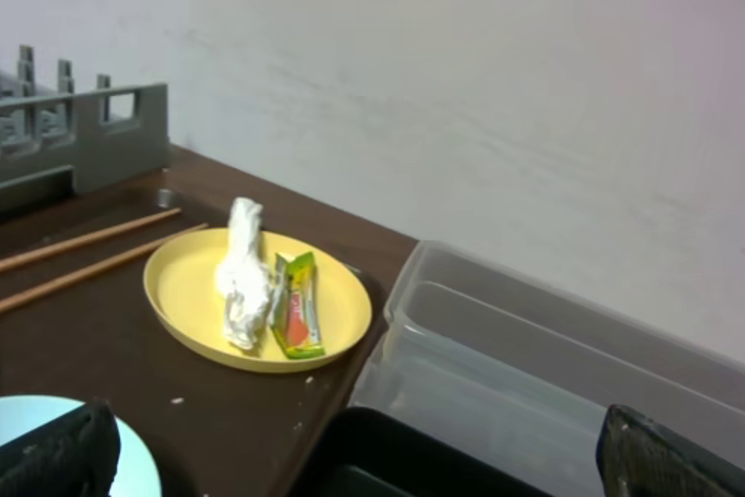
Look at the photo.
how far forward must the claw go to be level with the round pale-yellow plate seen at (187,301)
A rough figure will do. 27 centimeters
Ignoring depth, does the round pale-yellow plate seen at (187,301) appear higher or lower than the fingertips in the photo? higher
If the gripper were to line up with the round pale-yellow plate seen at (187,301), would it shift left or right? left
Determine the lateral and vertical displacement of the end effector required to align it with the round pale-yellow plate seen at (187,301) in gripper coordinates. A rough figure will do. left by 13 centimeters and down by 11 centimeters
